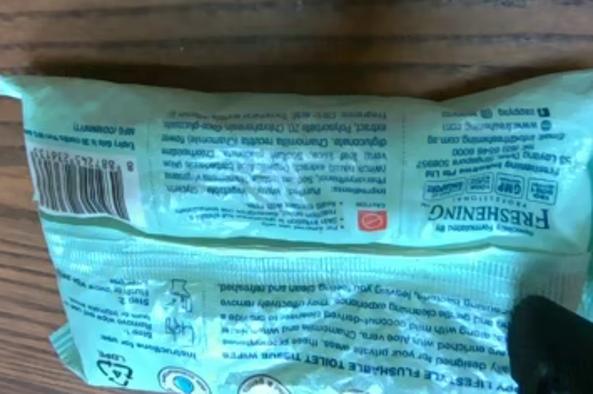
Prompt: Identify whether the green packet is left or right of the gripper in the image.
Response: Right

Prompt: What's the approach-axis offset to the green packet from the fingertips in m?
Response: 0.014 metres

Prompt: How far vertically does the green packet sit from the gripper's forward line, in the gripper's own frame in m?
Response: Up by 0.007 metres

